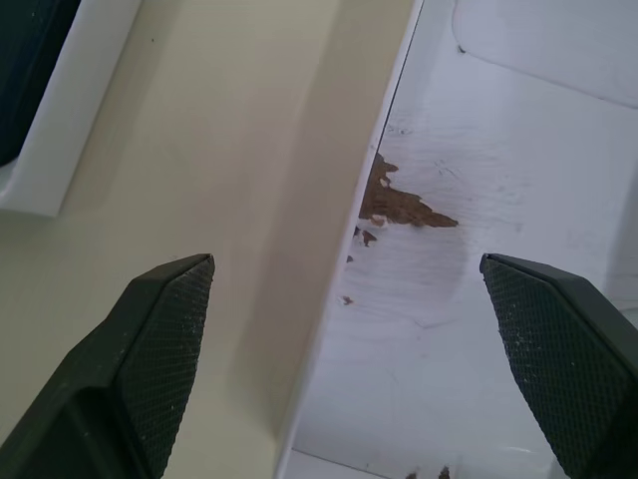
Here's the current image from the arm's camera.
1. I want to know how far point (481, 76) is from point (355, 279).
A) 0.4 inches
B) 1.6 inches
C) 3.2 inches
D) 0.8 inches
C
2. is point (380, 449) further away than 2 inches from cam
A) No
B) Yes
B
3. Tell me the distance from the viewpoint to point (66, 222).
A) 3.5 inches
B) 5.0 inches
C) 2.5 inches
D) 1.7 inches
B
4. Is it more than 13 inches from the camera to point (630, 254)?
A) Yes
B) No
B
